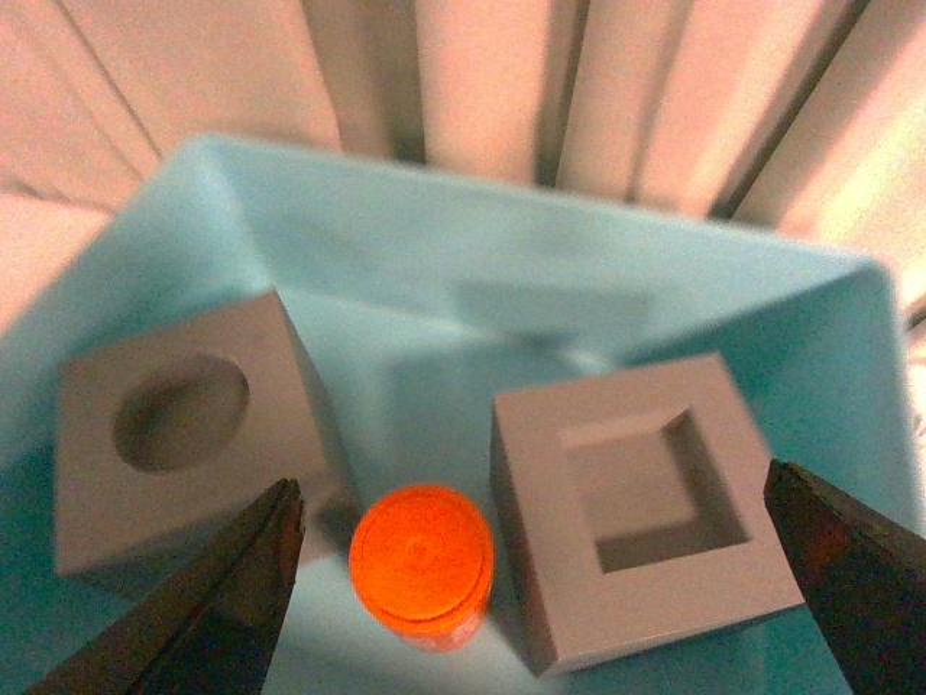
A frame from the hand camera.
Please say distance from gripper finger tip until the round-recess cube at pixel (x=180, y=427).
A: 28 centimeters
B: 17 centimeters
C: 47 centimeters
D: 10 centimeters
B: 17 centimeters
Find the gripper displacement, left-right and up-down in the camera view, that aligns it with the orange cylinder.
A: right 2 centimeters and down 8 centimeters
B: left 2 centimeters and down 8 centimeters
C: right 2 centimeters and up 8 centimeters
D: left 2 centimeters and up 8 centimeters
B: left 2 centimeters and down 8 centimeters
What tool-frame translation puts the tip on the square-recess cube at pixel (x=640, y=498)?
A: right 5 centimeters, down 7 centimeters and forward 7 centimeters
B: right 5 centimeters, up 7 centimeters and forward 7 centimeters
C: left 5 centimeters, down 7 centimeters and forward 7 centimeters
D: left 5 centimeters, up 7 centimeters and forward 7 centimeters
A: right 5 centimeters, down 7 centimeters and forward 7 centimeters
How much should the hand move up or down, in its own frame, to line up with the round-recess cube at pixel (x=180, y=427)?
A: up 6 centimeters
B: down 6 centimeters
B: down 6 centimeters
